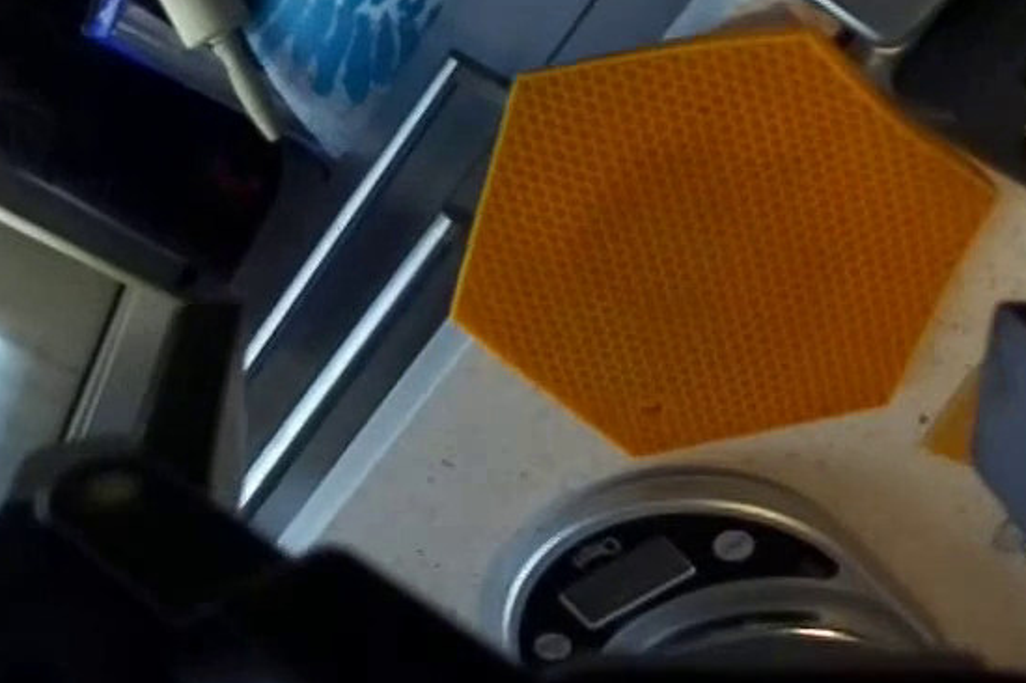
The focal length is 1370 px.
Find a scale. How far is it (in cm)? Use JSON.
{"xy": [637, 579], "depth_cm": 54.4}
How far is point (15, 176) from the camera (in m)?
1.157
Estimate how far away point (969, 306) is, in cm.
49.1
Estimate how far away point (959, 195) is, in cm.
45.3
